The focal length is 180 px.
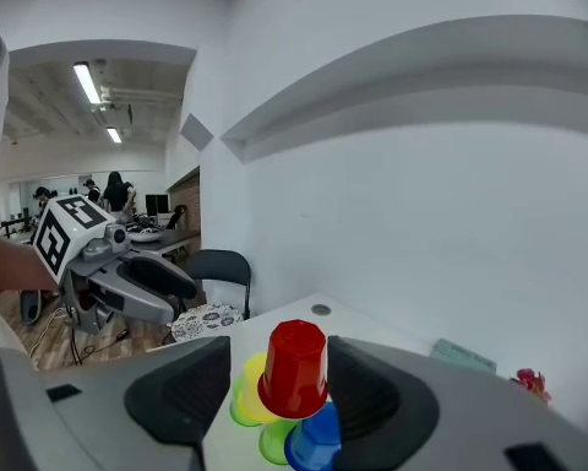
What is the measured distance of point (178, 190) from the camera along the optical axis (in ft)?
11.514

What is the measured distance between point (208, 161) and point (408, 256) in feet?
3.916

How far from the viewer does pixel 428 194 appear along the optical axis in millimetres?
409

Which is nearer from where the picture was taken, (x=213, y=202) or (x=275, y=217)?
(x=275, y=217)

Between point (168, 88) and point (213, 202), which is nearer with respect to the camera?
point (213, 202)

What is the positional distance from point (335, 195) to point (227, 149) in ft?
2.627

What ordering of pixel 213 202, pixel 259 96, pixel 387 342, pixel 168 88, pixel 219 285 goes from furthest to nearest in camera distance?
pixel 168 88, pixel 219 285, pixel 213 202, pixel 259 96, pixel 387 342

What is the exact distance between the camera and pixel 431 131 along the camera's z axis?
0.378 metres

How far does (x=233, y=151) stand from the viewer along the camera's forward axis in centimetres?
107.7

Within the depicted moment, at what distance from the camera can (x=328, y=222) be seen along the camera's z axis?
65.7 cm

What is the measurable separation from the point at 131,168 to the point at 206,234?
5.324 meters

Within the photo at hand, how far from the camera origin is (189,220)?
287.3cm

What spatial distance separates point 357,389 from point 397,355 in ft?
0.078

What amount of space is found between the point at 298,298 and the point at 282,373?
2.497 ft

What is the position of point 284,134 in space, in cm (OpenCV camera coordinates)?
(-3.6, -45.9, 79.4)

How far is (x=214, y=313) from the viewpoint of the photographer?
1026mm

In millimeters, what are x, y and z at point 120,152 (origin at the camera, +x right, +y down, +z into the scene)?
(-4892, -2497, 3858)

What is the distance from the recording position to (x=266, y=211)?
37.69 inches

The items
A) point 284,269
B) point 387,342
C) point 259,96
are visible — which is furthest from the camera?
point 284,269

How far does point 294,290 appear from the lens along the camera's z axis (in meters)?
0.833

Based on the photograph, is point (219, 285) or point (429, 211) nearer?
point (429, 211)

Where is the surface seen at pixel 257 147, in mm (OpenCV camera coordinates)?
(-194, -488, 973)

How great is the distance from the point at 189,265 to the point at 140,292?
1.017 meters
